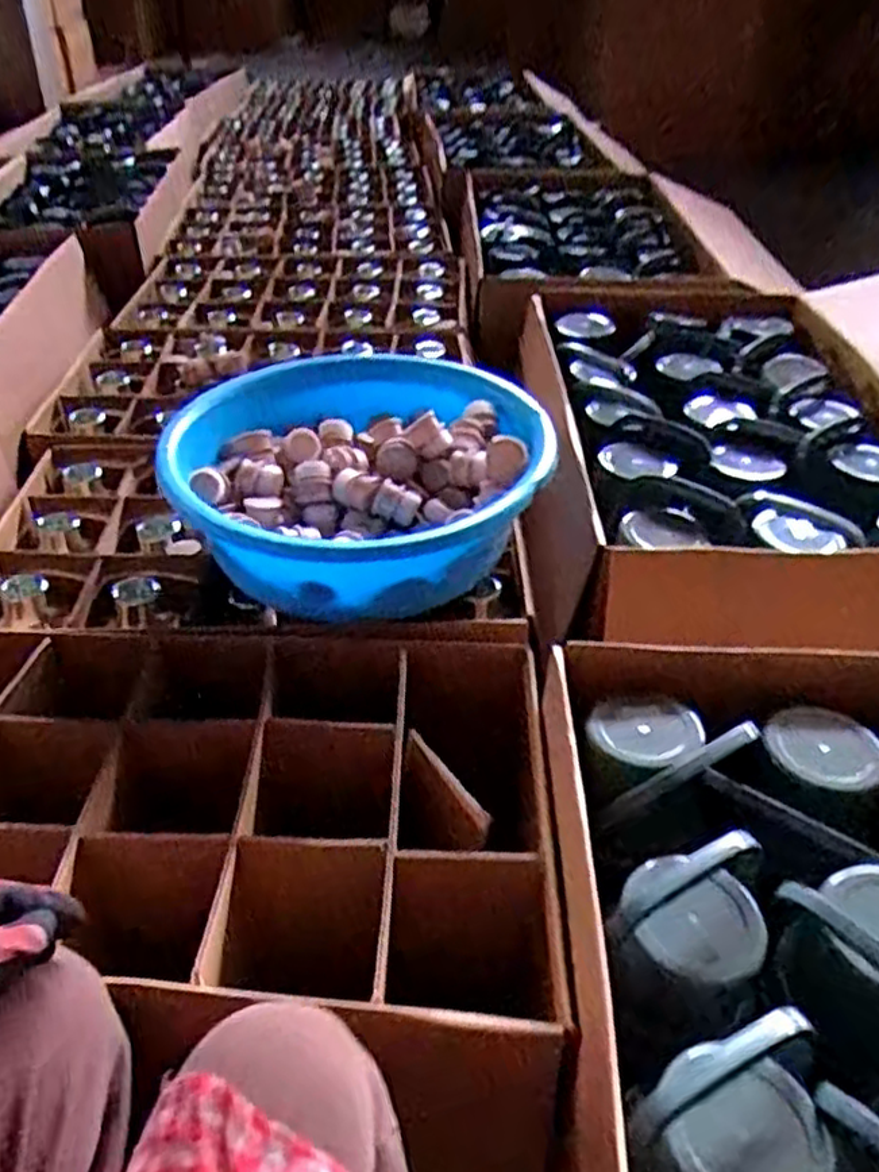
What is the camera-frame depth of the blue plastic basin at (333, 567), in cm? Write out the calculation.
Opposite edges: (154, 462), (558, 462)
True size across the view: about 43.0 cm
Apparent size = 558 - 154 = 404 px
Focal length: about 860 px
Distance from the camera = focal length * true size / apparent size = 860 * 43.0 / 404 = 91.5 cm
